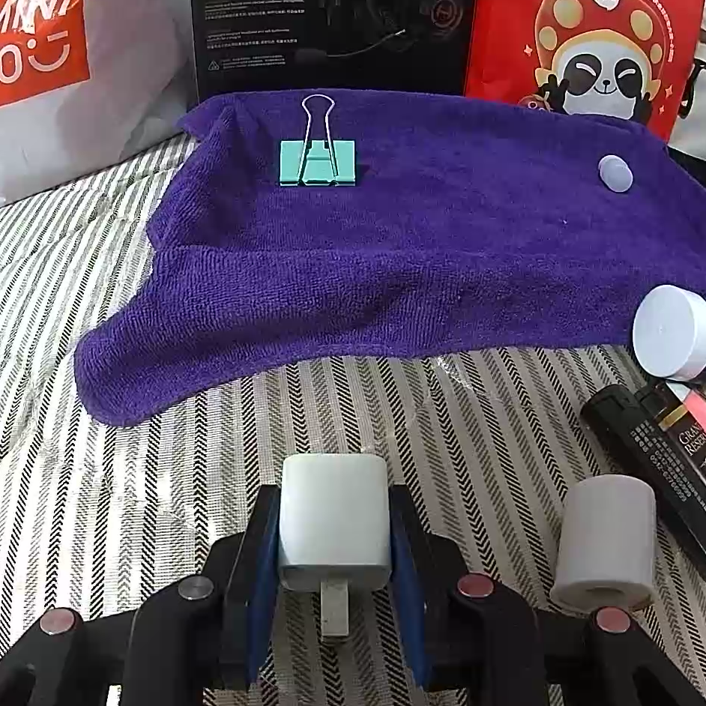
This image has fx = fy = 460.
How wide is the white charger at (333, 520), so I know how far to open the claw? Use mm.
Approx. 25 mm.
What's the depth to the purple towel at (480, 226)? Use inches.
Approx. 8 in.
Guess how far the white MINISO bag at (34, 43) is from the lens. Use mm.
Approx. 163 mm.
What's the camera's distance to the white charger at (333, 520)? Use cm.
Approx. 10 cm.
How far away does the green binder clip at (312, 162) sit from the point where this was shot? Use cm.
Approx. 23 cm.
